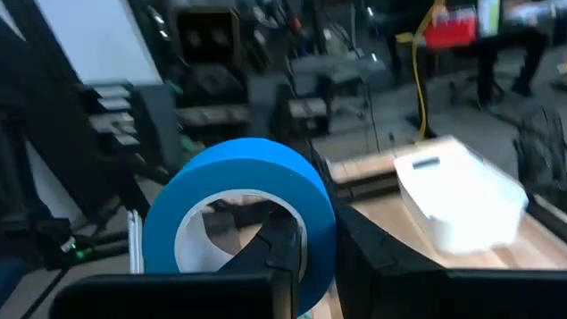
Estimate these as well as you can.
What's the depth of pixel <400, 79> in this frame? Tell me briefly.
The distance from the camera to pixel <400, 79> is 3.48 metres.
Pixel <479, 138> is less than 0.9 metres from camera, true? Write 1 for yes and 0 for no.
0
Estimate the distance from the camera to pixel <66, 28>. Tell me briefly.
The range from the camera to pixel <66, 28> is 2.68 metres.
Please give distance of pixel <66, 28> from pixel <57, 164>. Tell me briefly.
distance from pixel <66, 28> to pixel <57, 164> is roughly 1.32 metres
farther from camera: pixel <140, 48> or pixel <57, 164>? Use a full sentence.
As for pixel <140, 48> and pixel <57, 164>, the farther away is pixel <140, 48>.
